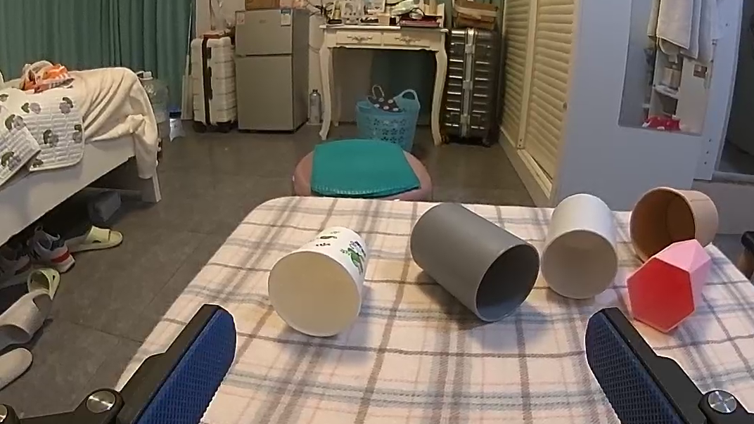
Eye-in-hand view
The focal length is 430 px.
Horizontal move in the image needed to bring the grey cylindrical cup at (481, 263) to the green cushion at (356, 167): left.
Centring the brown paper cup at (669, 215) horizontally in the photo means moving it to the left.
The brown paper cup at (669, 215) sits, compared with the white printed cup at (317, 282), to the right in the photo.
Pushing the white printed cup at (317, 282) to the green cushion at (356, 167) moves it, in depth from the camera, farther
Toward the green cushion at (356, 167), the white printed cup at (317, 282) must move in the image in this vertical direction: up.
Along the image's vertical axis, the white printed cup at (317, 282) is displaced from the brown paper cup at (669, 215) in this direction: down.
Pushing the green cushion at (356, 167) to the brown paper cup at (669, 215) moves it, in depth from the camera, closer
